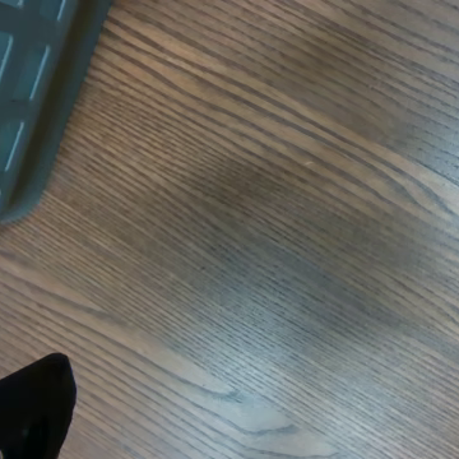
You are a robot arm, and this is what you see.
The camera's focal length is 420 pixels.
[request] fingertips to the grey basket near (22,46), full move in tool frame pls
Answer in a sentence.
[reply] In the end effector's own frame, reaching the grey basket takes a move of 10.4 centimeters left, 6.6 centimeters up and 10.6 centimeters forward.
